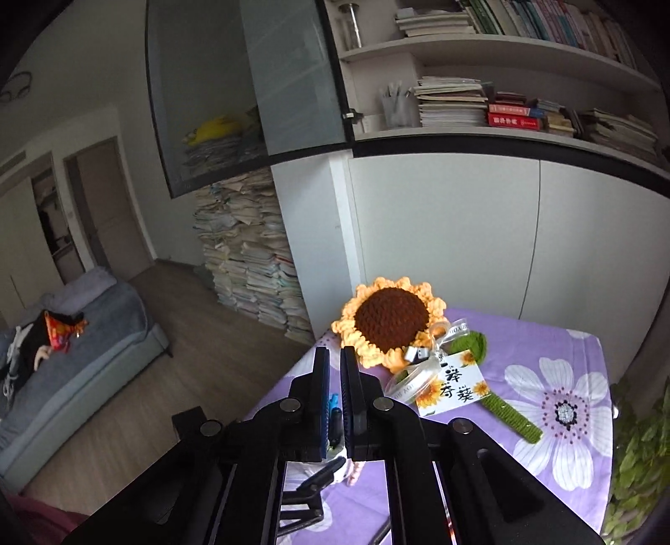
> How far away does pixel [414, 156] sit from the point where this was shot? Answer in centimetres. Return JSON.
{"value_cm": 57.6}
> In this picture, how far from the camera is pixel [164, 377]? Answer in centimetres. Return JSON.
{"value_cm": 116.5}
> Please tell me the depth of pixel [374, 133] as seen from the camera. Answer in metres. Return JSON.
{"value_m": 0.612}
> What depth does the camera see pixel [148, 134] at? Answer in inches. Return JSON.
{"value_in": 72.7}
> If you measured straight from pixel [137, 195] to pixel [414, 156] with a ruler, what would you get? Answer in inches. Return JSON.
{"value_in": 144.7}
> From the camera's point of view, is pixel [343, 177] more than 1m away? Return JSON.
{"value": false}
